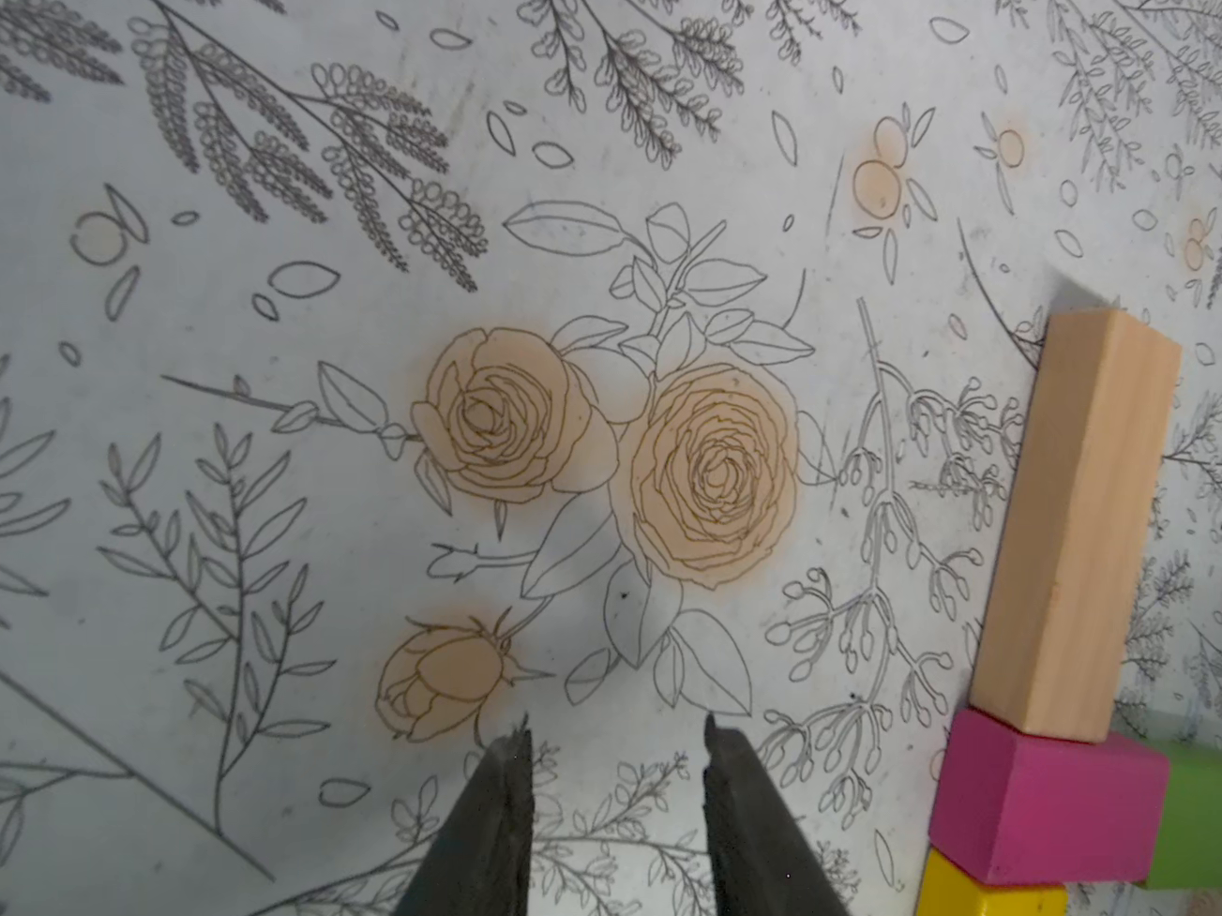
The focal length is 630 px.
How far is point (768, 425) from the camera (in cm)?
12.0
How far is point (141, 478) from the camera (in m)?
0.08
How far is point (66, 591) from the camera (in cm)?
7.9
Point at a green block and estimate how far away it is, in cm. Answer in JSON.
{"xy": [1219, 817], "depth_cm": 16.4}
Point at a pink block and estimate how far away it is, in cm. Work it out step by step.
Location: (1044, 805)
Edge pixels: (1034, 884), (1060, 740)
Apparent size = √((1060 - 1034)² + (884 - 740)²) = 146 px
Actual size ≈ 2.9 cm
Depth = focal length · actual size / apparent size = 630 · 2.9 / 146 = 12.5 cm
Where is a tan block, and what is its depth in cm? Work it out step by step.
Location: (1100, 407)
Edge pixels: (1035, 733), (1119, 310)
Apparent size = √((1119 - 1035)² + (733 - 310)²) = 431 px
Actual size ≈ 8.6 cm
Depth = focal length · actual size / apparent size = 630 · 8.6 / 431 = 12.6 cm
